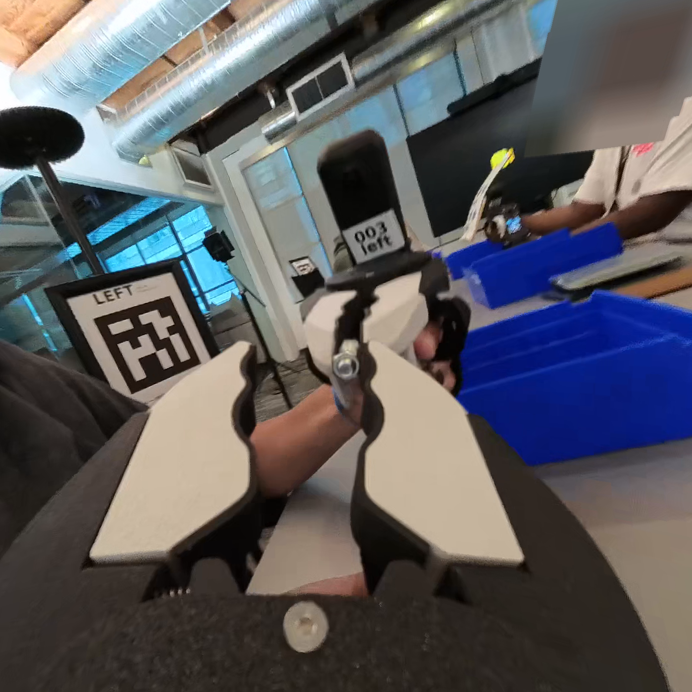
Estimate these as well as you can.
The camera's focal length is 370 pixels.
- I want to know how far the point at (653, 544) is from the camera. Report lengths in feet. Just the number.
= 0.9
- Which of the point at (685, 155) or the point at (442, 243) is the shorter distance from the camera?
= point at (685, 155)
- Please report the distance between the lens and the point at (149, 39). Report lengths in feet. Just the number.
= 8.2
